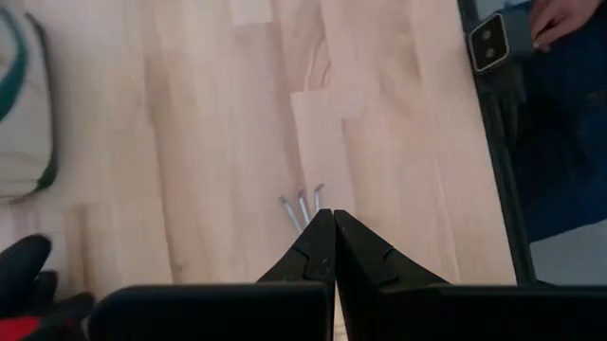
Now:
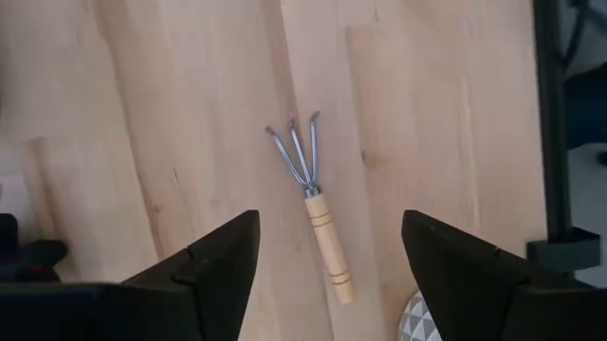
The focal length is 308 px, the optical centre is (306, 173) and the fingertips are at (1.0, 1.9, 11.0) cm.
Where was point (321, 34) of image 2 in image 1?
[323, 125]
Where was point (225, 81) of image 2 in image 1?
[246, 159]
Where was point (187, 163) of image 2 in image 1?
[210, 225]
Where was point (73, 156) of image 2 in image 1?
[111, 220]
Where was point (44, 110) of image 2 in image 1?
[92, 180]
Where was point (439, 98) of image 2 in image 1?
[417, 173]
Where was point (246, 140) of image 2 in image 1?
[261, 206]
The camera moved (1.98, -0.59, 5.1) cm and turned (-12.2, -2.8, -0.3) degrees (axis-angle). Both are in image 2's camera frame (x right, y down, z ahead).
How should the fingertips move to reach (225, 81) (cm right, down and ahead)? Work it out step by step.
Match in image 1: (246, 159)
Lens distortion: small
Corrected for the turn = (246, 159) rotated by (12.2, 2.8, 0.3) degrees = (260, 92)
Shift in x = 260 - 225 = 35 px
Pixels from centre = 260 - 306 = -46 px
Depth = (focal length · move right - pixels from centre · move ahead) / shift = (308 · 1.98 - (-46) · 5.1) / 35 = (609.84 - (-234.6)) / 35 = 844.44 / 35 = 24.1 cm
Right of the camera = (x - centre x) · depth / focal length = (225 - 306) · 24.1 / 308 = -6.3 cm
Down from the camera = (y - centre y) · depth / focal length = (81 - 173) · 24.1 / 308 = -7.2 cm
Offset = (right, down, depth) - fingertips = (-6.3, -7.2, 24.1) - (1.0, 1.9, 11.0) = (-7.3, -9.1, 13.1) cm
If I closed now, would that point be between the fingertips? no
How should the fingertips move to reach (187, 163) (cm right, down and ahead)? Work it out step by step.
Match in image 1: (210, 225)
Lens distortion: small
Corrected for the turn = (210, 225) rotated by (12.2, 2.8, 0.3) degrees = (227, 158)
Shift in x = 227 - 187 = 40 px
Pixels from centre = 227 - 306 = -79 px
Depth = (focal length · move right - pixels from centre · move ahead) / shift = (308 · 1.98 - (-79) · 5.1) / 40 = (609.84 - (-402.9)) / 40 = 1012.74 / 40 = 25.3 cm
Right of the camera = (x - centre x) · depth / focal length = (187 - 306) · 25.3 / 308 = -9.8 cm
Down from the camera = (y - centre y) · depth / focal length = (163 - 173) · 25.3 / 308 = -0.8 cm
Offset = (right, down, depth) - fingertips = (-9.8, -0.8, 25.3) - (1.0, 1.9, 11.0) = (-10.8, -2.7, 14.3) cm
If I closed now, would that point be between the fingertips? no
